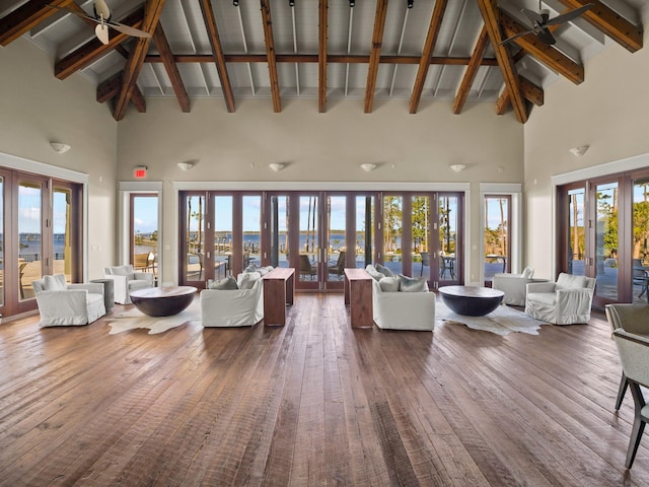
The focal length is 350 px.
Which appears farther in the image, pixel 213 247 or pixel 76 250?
pixel 213 247

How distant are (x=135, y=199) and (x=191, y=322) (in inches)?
180

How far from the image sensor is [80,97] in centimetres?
689

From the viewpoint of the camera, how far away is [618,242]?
19.5ft

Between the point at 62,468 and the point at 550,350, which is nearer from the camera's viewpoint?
the point at 62,468

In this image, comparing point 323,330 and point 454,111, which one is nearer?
point 323,330

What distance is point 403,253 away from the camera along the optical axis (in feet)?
27.8

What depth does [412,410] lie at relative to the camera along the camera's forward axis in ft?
8.88

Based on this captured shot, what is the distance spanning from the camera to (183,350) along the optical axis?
4.12 metres

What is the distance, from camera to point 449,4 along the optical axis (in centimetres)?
629

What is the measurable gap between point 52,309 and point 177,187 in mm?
3895

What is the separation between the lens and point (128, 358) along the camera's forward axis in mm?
3846

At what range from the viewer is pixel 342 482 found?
1920 millimetres

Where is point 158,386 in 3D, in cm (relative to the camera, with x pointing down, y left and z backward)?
(130, 151, -314)

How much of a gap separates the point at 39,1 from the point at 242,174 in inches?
170

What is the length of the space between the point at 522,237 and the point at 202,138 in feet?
26.4

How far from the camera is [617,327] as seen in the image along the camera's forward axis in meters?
2.75

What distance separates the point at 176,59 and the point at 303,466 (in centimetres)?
772

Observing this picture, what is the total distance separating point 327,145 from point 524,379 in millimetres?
6407

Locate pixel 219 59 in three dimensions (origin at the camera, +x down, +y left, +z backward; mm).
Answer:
(-3638, 2075, -6824)

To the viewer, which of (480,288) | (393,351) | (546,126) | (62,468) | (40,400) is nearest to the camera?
(62,468)

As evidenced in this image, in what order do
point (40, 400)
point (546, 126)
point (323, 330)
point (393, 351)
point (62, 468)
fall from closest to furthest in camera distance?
point (62, 468) < point (40, 400) < point (393, 351) < point (323, 330) < point (546, 126)

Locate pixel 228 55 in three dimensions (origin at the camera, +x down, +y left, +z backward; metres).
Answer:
(-3.83, 1.95, -7.02)
